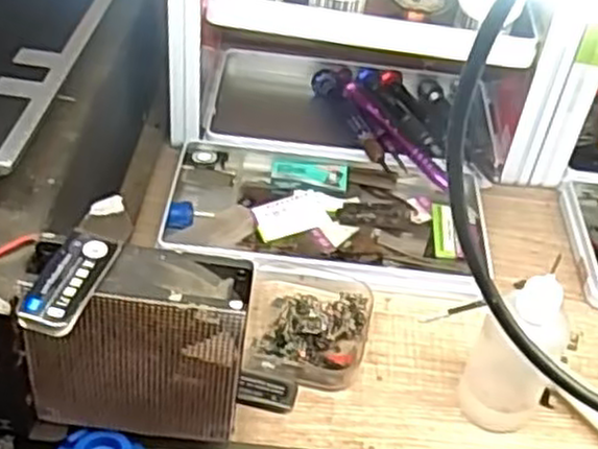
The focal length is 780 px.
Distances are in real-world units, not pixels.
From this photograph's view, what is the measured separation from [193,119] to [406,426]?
0.219 m

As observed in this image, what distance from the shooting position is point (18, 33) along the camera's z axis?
345mm

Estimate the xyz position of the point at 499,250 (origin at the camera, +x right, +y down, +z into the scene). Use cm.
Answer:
(11.2, 1.4, 43.7)

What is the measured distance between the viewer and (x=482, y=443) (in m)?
0.348

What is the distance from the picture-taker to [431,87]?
1.758 ft

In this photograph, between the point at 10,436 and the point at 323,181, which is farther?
the point at 323,181

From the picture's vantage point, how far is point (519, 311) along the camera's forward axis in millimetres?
322

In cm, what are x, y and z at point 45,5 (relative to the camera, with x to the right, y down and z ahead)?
(-12.0, -10.3, 37.0)

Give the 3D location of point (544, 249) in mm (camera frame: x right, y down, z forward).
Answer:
(140, 14, 447)

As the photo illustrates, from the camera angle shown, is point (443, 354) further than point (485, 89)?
No

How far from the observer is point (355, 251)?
16.65 inches

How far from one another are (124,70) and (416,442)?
0.776ft

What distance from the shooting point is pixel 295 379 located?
36.3 centimetres

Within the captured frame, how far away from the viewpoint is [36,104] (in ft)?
1.030

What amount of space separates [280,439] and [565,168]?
248 mm

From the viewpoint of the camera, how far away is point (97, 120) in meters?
0.369

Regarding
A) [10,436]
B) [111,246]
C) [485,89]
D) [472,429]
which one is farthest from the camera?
[485,89]

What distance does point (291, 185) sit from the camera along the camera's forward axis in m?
0.460

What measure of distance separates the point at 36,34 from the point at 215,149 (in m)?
0.145

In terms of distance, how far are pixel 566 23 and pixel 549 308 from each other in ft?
0.567

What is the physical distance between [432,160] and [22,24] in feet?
0.784

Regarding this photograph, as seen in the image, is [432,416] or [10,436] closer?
[10,436]

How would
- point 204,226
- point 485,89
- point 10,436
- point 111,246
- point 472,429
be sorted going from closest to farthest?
point 111,246 → point 10,436 → point 472,429 → point 204,226 → point 485,89
